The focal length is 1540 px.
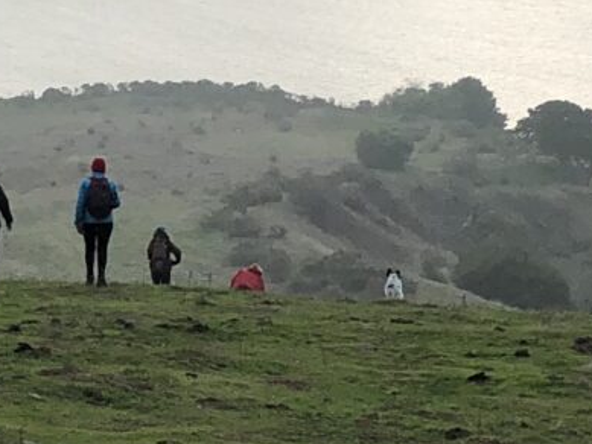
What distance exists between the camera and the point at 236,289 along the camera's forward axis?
26.3 meters

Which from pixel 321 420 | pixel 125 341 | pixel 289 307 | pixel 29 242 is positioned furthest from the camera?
pixel 29 242

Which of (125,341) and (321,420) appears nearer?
(321,420)

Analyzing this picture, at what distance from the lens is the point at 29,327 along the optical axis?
19.5 meters

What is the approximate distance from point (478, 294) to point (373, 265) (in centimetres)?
616

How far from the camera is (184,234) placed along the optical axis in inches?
3069

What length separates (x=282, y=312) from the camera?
898 inches

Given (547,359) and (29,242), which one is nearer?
(547,359)

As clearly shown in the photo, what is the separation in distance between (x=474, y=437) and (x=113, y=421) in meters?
3.48

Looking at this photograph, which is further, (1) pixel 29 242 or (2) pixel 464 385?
(1) pixel 29 242

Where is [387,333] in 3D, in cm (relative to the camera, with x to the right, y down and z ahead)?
(122, 152, 2150)

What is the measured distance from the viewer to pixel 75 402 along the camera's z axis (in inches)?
623

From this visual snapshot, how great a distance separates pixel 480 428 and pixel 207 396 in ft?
9.53

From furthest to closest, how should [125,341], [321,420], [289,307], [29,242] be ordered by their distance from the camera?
[29,242], [289,307], [125,341], [321,420]

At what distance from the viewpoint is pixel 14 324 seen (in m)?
19.7

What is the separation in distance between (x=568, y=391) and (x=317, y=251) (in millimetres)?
59516

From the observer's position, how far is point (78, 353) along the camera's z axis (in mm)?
18115

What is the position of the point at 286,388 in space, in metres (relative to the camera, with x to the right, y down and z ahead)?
(-0.12, 1.87, 17.54)

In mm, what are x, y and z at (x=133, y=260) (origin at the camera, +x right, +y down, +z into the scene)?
(-7393, 1787, 69846)

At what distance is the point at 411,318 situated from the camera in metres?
23.3

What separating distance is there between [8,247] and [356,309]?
4995 centimetres

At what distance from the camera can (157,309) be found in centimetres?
2190

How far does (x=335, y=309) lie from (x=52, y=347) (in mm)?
6514
